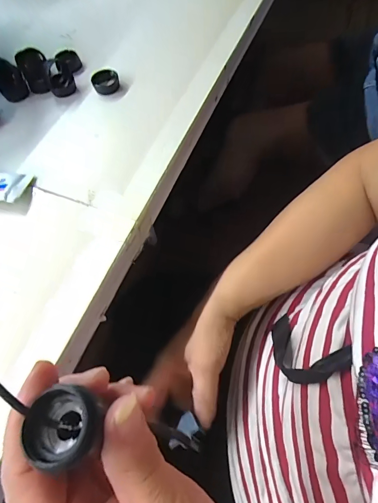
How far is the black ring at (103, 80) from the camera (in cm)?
35.0
